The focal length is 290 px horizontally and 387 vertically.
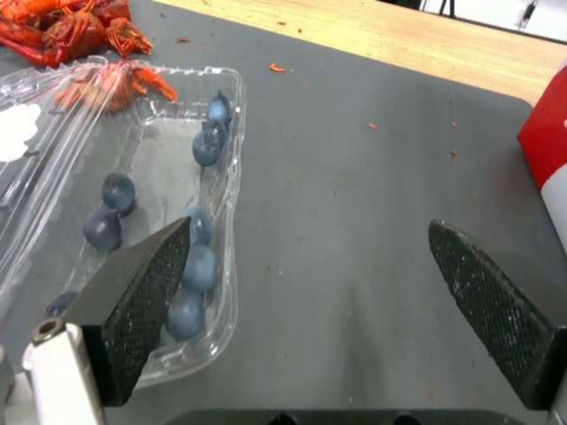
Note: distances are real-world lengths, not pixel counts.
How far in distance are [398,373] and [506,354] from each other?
0.072m

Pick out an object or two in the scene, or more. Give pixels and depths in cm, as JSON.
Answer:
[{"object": "loose blueberries", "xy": [198, 268], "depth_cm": 15.2}, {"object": "berry tray", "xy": [159, 198], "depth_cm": 19.7}]

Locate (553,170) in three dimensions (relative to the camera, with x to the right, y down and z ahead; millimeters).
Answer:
(207, -28, 218)

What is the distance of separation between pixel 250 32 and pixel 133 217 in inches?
10.79

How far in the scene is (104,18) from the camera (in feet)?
1.010

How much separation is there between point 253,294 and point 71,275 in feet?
0.332

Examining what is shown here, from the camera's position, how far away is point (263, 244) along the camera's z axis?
18.3cm

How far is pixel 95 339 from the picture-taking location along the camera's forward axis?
0.068m

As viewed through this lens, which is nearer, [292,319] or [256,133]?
[292,319]

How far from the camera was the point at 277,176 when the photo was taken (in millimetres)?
221

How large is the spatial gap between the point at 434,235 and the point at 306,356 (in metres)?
0.075

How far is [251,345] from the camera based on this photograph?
146 millimetres

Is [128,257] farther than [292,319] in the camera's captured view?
No

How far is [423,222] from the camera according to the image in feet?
0.679

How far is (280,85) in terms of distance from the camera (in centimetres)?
30.5

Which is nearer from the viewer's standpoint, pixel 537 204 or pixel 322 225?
pixel 322 225

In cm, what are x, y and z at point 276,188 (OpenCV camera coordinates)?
(-0.6, -1.7, 21.4)

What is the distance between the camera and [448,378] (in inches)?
5.72
